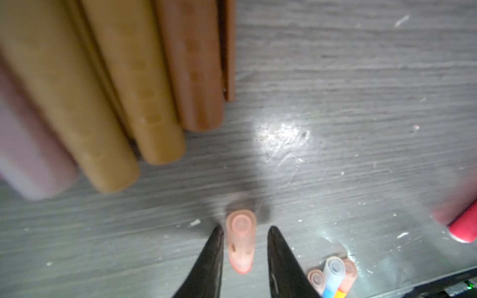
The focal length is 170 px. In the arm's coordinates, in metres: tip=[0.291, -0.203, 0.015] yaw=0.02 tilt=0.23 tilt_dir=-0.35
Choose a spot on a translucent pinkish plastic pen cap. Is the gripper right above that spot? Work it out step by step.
Translucent pinkish plastic pen cap: pixel (241, 222)
Going straight down, the gripper lands at: (242, 237)
Error right in the image ≈ -0.002 m
Error up in the image ≈ 0.018 m
Image right, in the arm's axes = (cos(yaw), sin(yaw)) = (cos(0.02), sin(0.02)) = (1.000, 0.020)
Image up, in the arm's axes = (-sin(yaw), cos(yaw)) = (-0.020, 1.000)
Move = error right · image right + error up · image up = -0.002 · (1.000, 0.020) + 0.018 · (-0.020, 1.000) = (-0.002, 0.018) m
Target = tip + move = (0.291, -0.203) + (-0.002, 0.018) = (0.289, -0.185) m
Distance to move = √((-0.002)² + 0.018²) = 0.018 m
Lined up (within 0.02 m)? 0.018 < 0.02, so yes
